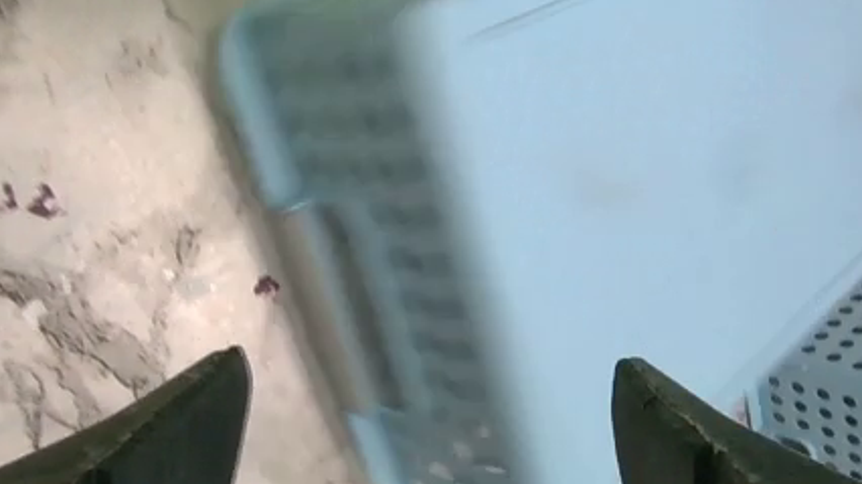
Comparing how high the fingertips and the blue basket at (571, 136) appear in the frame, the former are lower.
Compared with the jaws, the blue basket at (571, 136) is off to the right.
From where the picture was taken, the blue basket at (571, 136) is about 23 cm away.
